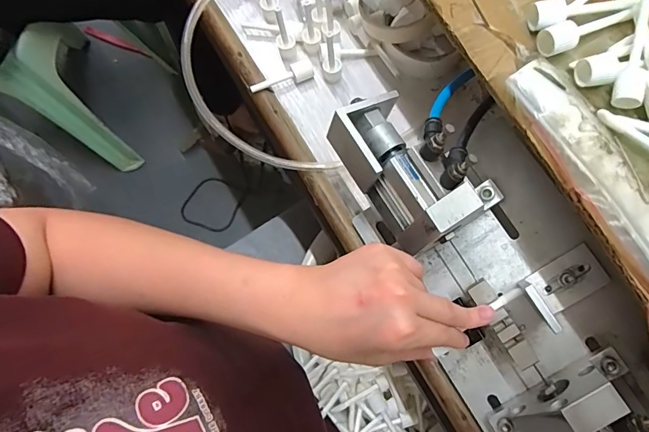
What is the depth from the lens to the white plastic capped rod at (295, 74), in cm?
42.3
